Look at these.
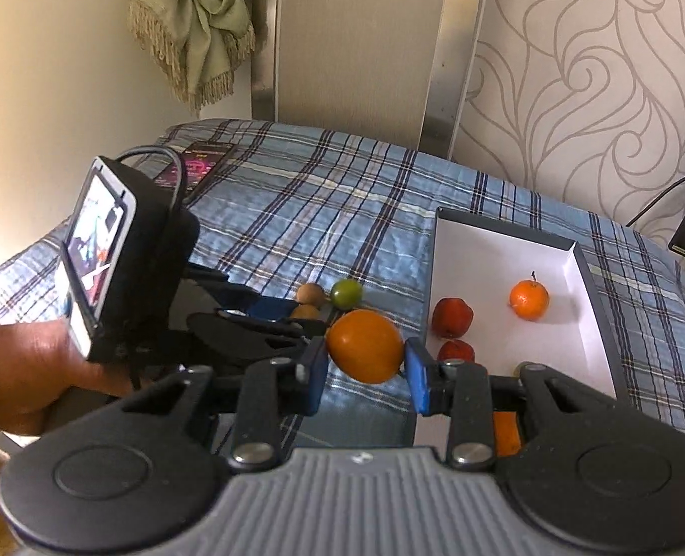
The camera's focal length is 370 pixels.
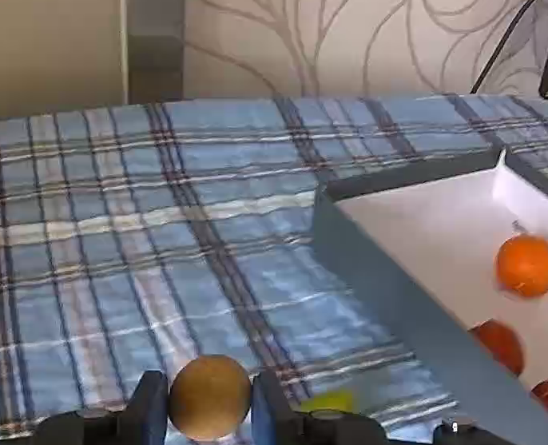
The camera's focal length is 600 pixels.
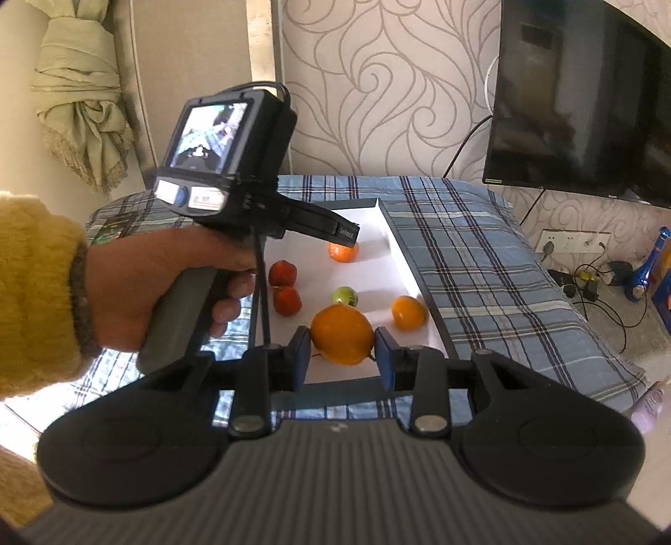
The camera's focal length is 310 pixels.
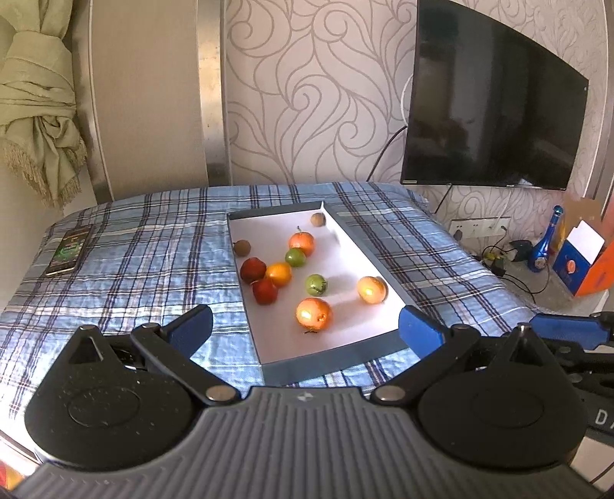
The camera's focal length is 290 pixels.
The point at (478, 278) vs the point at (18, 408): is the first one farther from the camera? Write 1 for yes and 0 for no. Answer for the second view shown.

1

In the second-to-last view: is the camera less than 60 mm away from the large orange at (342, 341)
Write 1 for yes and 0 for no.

0

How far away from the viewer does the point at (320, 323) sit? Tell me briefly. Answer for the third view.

132 mm, roughly.

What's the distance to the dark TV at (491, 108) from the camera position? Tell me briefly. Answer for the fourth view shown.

The dark TV at (491, 108) sits about 633 mm away.

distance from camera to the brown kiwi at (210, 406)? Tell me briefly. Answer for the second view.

Depth: 141 mm.

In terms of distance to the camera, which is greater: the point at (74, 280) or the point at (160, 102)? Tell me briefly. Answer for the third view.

The point at (160, 102) lies farther out.

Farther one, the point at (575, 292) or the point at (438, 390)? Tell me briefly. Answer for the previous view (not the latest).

I think the point at (575, 292).

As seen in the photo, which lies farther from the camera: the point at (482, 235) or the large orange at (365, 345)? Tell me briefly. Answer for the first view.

I'd go with the point at (482, 235).

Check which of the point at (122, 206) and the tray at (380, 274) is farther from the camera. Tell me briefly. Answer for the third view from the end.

The point at (122, 206) sits farther back.

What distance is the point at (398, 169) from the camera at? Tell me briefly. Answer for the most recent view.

The camera is 795 mm from the point at (398, 169).

